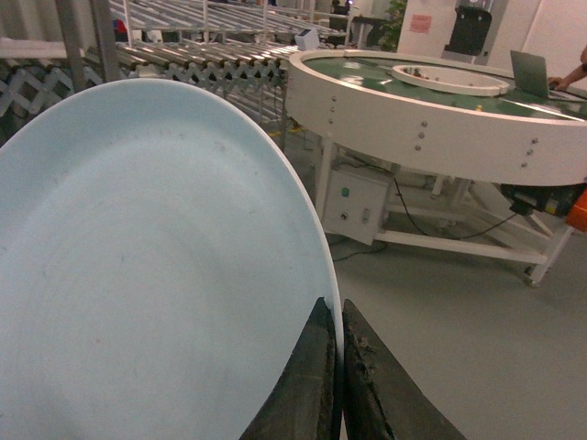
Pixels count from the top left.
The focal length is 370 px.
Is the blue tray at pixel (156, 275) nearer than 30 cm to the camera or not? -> Yep
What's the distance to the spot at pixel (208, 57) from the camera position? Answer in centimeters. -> The spot at pixel (208, 57) sits about 197.9 cm away.
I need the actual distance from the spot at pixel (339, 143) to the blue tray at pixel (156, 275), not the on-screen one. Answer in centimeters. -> About 143.9 cm, straight-line.
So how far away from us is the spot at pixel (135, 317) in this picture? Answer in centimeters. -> Maybe 13.3 cm.
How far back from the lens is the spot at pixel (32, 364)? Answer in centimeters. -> Roughly 13.9 cm.
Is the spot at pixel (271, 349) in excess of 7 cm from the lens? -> Yep
